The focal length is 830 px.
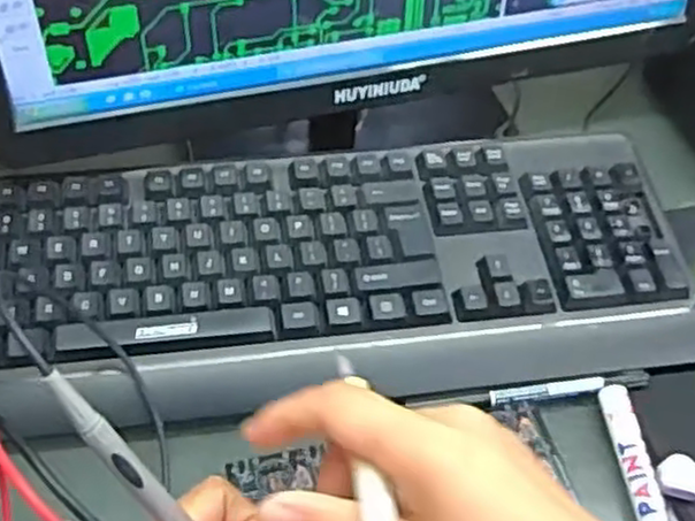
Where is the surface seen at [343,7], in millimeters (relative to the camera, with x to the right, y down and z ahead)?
(-3, -138, 464)

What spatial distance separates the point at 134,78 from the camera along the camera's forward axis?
1.471 feet

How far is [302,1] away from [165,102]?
94mm

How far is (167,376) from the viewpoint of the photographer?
419 millimetres

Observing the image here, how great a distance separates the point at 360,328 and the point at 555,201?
0.484 ft

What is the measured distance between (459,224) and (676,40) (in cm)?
20.8

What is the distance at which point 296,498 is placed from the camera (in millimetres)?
287

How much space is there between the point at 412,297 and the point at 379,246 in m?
0.037

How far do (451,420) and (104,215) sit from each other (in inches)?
10.23

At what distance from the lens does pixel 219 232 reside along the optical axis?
0.465m

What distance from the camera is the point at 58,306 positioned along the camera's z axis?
42.9 cm

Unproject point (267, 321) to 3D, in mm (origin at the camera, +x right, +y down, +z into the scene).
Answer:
(-44, 33, 439)

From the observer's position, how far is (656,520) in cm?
40.2

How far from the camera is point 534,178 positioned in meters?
0.511

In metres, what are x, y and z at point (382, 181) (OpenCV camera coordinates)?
(0.020, -0.047, 0.501)

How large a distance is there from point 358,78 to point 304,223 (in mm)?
94

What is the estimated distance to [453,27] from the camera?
1.623 feet
